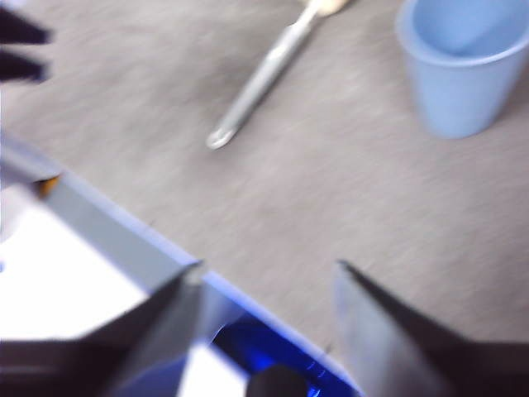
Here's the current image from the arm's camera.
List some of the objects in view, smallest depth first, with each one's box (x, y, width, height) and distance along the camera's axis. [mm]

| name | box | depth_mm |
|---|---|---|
| blue plastic cup | [397, 0, 132, 138] | 294 |
| spoon with metal handle | [206, 0, 141, 149] | 409 |

